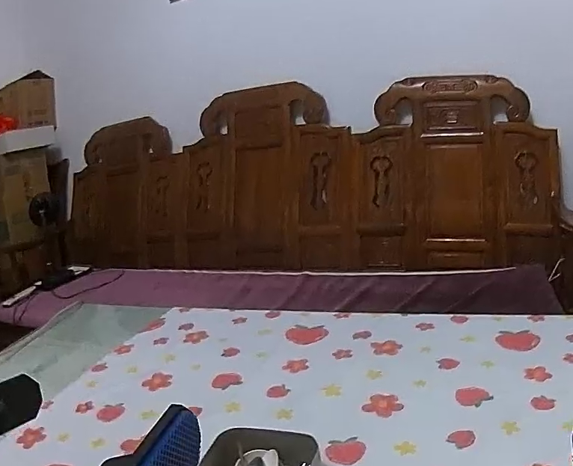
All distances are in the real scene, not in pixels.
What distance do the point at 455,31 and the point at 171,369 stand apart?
1.36m

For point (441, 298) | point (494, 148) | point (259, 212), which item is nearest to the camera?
point (441, 298)

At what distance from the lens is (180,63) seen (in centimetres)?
185.4

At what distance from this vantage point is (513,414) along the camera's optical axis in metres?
0.51

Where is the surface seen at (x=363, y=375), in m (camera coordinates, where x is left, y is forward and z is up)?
(-0.116, 0.680, -0.219)

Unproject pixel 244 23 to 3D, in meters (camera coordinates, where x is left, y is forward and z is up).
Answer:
(0.200, 1.708, 0.831)

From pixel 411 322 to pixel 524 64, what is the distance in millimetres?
1057

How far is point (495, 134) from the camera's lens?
4.544 ft

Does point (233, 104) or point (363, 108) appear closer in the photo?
point (363, 108)

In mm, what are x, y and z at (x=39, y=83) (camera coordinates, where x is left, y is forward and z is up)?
(1339, 2102, 801)

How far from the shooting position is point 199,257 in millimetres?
1825

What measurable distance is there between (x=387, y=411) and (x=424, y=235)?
0.98 metres

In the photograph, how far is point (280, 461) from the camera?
1.584 feet

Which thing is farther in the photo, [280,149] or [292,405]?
[280,149]

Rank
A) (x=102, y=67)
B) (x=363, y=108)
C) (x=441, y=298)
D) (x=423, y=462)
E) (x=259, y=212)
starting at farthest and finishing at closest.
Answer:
(x=102, y=67)
(x=259, y=212)
(x=363, y=108)
(x=441, y=298)
(x=423, y=462)

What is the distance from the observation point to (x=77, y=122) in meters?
2.16

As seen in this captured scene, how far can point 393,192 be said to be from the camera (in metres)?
1.52

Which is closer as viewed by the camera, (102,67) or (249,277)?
(249,277)

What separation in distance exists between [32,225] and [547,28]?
227.2cm

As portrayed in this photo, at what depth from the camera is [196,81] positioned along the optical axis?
6.032 ft

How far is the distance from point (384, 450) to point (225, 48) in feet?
5.43

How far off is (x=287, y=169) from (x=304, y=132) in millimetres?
150

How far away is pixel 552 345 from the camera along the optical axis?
0.66 m
